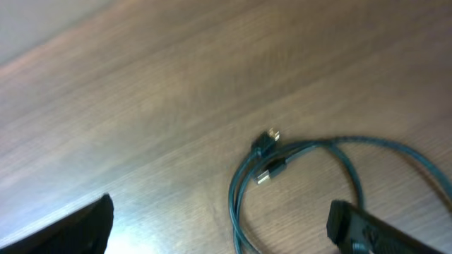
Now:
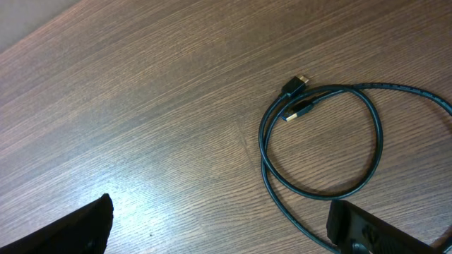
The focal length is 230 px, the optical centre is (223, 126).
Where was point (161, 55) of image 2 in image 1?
[117, 110]
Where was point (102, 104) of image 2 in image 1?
[46, 168]
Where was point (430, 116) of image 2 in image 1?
[409, 171]
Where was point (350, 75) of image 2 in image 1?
[322, 129]
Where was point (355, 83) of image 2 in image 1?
[328, 138]
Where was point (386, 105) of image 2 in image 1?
[363, 160]
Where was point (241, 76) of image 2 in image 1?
[206, 132]
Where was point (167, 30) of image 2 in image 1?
[125, 83]
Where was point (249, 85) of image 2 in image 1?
[216, 142]
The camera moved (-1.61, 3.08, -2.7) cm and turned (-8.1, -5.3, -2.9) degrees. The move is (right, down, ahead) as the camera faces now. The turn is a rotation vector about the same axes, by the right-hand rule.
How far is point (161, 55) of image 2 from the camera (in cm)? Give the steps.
Match in image 1: (117, 110)
Lens distortion: small
Corrected for the turn = (117, 110) rotated by (8.1, 5.3, 2.9) degrees = (142, 73)
Parallax in x = 142 − 161 = -19 px
Pixels from centre = 142 − 223 = -81 px
Depth = (focal length × move right − pixels from centre × move ahead) ÷ parallax = (230 × (-1.61) − (-81) × (-2.7)) ÷ (-19) = (-370.3 − 218.7) ÷ (-19) = -589 ÷ (-19) = 31.0 cm
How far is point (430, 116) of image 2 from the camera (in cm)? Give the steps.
Match in image 1: (409, 171)
Lens distortion: small
Corrected for the turn = (409, 171) rotated by (8.1, 5.3, 2.9) degrees = (441, 151)
Parallax in y = 151 − 116 = 35 px
Pixels from centre = 151 − 126 = 25 px
Depth = (focal length × move down − pixels from centre × move ahead) ÷ parallax = (230 × 3.08 − 25 × (-2.7)) ÷ 35 = (708.4 − (-67.5)) ÷ 35 = 775.9 ÷ 35 = 22.2 cm
